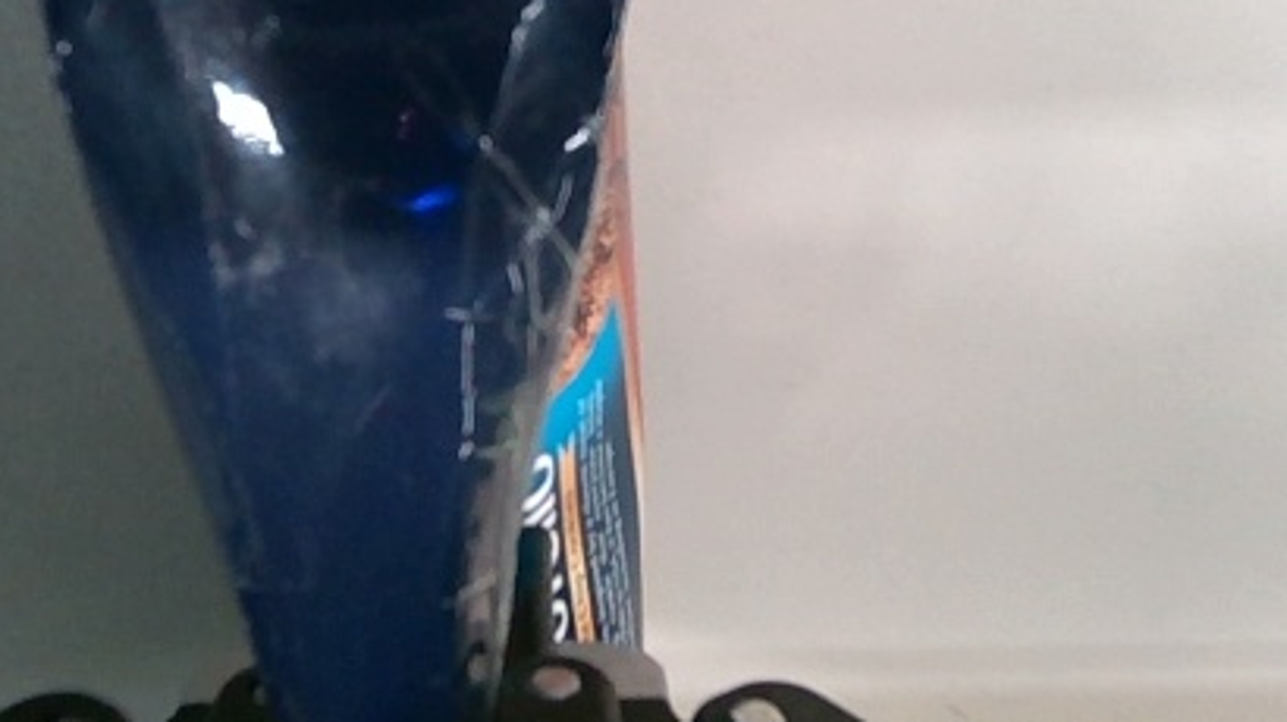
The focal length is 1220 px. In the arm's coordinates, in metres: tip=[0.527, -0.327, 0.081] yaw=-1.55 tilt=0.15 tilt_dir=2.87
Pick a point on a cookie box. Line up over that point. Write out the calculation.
Cookie box: at (362, 359)
Going straight down, the gripper lands at: (475, 330)
Gap right in the picture ≈ 0.004 m
Gap up in the picture ≈ 0.063 m, after correcting for the viewing angle (in raw pixels, the point is below the landing spot)
Picture right, in the arm's axes = (cos(yaw), sin(yaw)) = (cos(-1.55), sin(-1.55)) = (0.021, -1.000)
Picture up, in the arm's axes = (-sin(yaw), cos(yaw)) = (1.000, 0.021)
Move = gap right · picture right + gap up · picture up = 0.004 · (0.021, -1.000) + 0.063 · (1.000, 0.021) = (0.063, -0.003) m
Goal = tip + move = (0.527, -0.327) + (0.063, -0.003) = (0.590, -0.330) m
Distance to move = √(0.063² + (-0.003)²) = 0.063 m
Lined up to begin with (within 0.02 m)? 0.063 ≥ 0.02, so no
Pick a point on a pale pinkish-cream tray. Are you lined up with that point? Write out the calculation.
Pale pinkish-cream tray: at (1078, 39)
Going straight down, the gripper lands at: (475, 330)
Gap right in the picture ≈ 0.108 m
Gap up in the picture ≈ 0.057 m
Picture right, in the arm's axes = (cos(yaw), sin(yaw)) = (cos(-1.55), sin(-1.55)) = (0.021, -1.000)
Picture up, in the arm's axes = (-sin(yaw), cos(yaw)) = (1.000, 0.021)
Move = gap right · picture right + gap up · picture up = 0.108 · (0.021, -1.000) + 0.057 · (1.000, 0.021) = (0.059, -0.107) m
Goal = tip + move = (0.527, -0.327) + (0.059, -0.107) = (0.586, -0.434) m
Distance to move = √(0.059² + (-0.107)²) = 0.122 m
Lined up (within 0.02 m)? 0.122 ≥ 0.02, so no
